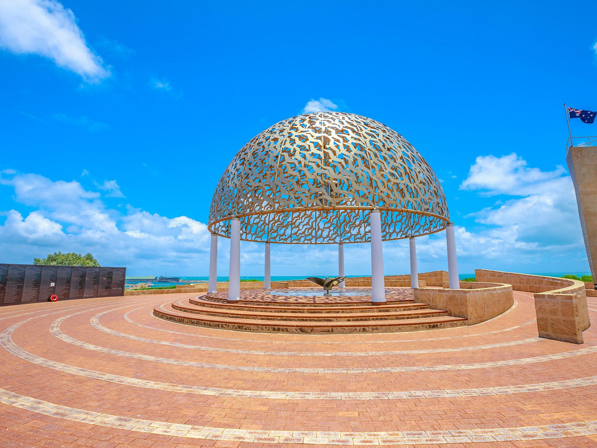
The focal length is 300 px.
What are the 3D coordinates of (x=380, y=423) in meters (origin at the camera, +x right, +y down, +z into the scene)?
(1.22, 2.96, 4.45)

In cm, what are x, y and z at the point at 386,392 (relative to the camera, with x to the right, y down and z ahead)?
(165, 314, 560)

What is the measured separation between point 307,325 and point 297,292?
11.9m

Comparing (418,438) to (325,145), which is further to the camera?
(325,145)

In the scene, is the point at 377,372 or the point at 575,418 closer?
the point at 575,418

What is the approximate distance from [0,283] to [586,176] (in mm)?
45548

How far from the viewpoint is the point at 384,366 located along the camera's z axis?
7091 mm

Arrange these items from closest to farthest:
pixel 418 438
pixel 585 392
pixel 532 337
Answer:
pixel 418 438, pixel 585 392, pixel 532 337

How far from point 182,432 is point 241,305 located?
11.4 meters

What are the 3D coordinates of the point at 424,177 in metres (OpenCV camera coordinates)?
(7.53, -2.80, 17.76)

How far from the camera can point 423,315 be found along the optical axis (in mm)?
12441

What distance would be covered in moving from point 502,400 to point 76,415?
23.1ft

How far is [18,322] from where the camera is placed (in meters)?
13.7

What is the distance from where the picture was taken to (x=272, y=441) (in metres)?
4.03

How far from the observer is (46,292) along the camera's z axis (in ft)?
80.2

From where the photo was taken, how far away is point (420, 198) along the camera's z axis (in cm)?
1668

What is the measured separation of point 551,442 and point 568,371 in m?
3.74

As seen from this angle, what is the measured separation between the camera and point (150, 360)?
7.85 meters

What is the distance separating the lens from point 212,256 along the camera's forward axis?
21.3 metres

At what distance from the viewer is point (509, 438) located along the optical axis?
12.9 ft

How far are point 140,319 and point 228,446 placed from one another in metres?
12.8

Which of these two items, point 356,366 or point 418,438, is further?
point 356,366

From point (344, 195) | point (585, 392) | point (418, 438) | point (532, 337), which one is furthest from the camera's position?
point (344, 195)
